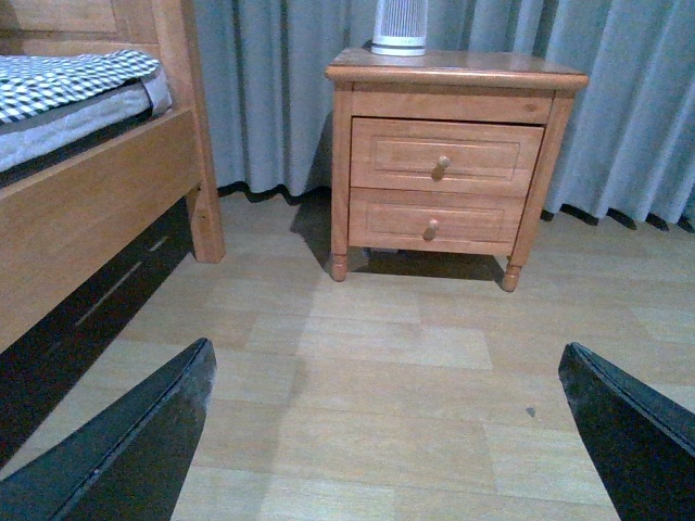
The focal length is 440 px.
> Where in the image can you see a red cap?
red cap not visible
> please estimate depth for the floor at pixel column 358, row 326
91.3 centimetres
